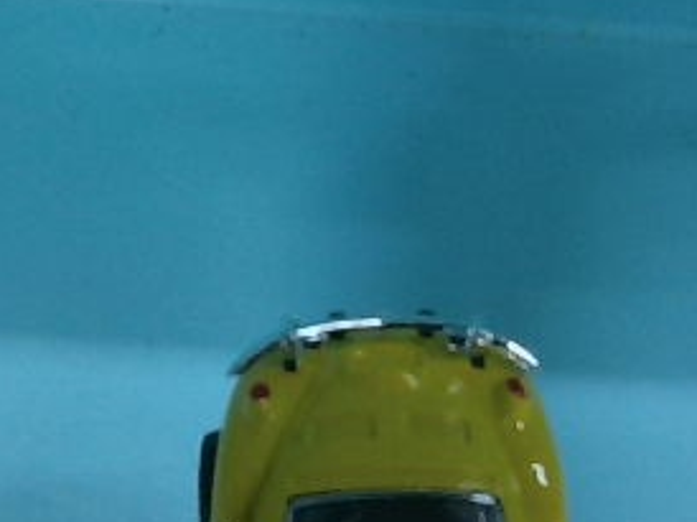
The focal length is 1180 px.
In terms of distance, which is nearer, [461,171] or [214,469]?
[214,469]

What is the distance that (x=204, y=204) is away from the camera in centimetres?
21.3

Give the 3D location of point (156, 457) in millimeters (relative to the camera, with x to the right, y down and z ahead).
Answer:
(-36, 37, 218)

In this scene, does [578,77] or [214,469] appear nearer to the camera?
[214,469]

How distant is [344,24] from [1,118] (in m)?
0.063

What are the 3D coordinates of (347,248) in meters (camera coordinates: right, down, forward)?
(0.000, -0.002, 0.216)

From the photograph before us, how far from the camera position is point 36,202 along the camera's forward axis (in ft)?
0.692

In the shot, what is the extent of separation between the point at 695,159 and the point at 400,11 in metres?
0.060

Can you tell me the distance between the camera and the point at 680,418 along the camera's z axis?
0.225m

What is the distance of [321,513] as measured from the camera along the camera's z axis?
14.0 centimetres

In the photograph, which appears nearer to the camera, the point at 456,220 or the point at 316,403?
the point at 316,403

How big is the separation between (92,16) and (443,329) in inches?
3.63

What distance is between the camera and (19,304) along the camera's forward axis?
213mm

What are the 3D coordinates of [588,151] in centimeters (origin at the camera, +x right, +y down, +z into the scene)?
(4.4, -2.0, 21.7)

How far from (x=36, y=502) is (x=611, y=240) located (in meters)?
0.117

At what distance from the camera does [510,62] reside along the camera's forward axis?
0.704 feet

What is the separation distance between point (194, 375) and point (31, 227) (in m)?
0.040

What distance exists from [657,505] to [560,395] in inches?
1.14

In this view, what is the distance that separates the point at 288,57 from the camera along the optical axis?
21.1 centimetres

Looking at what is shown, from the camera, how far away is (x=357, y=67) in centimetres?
21.3

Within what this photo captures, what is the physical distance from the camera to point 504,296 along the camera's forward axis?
22.0 cm
